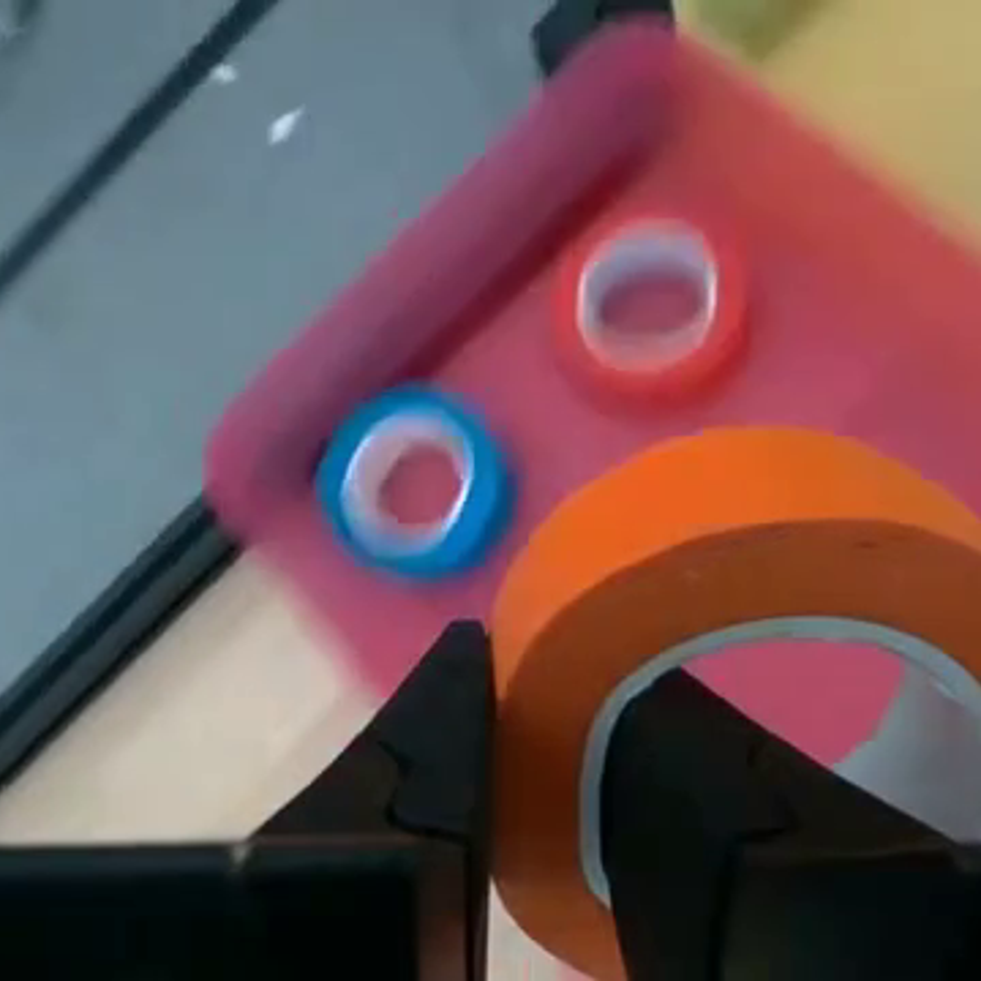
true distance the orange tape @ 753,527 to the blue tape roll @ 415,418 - 217 mm
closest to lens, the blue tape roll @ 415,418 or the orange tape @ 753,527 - the orange tape
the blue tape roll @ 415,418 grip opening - 64 mm
